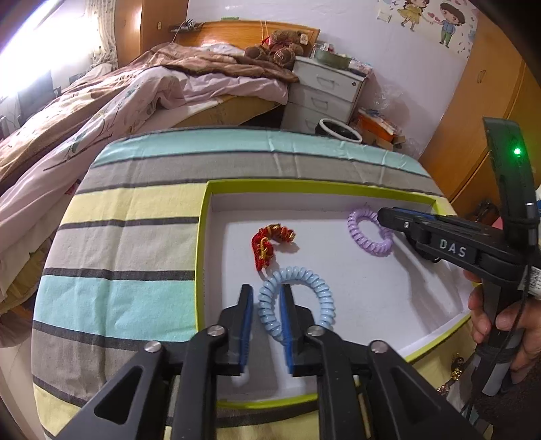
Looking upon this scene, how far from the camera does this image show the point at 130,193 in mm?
174

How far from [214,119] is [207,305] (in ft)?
2.590

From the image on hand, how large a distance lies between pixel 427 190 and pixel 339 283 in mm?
285

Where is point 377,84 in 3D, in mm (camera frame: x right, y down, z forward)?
(762, -1064, 1011)

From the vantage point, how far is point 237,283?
0.141 meters

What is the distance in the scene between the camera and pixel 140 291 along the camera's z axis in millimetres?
123

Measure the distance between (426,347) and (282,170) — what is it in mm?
222

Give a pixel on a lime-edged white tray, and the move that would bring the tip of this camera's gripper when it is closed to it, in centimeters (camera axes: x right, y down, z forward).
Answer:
(202, 244), offset (-4.1, -3.0, -0.3)

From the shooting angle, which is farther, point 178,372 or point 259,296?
point 259,296

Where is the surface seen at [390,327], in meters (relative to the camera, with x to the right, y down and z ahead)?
(0.099, 0.073, 0.135)

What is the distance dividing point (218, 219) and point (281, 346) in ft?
0.359

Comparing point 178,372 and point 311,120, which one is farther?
point 311,120

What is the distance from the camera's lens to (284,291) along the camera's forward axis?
0.115 metres

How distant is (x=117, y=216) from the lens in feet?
0.509

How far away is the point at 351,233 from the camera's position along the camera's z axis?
0.182 metres

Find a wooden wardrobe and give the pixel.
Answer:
(473, 112)

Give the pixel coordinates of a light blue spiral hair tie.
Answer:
(318, 292)

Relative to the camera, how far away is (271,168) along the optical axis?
224mm

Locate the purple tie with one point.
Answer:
(363, 242)

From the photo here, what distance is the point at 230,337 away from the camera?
75 mm

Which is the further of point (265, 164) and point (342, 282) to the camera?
point (265, 164)
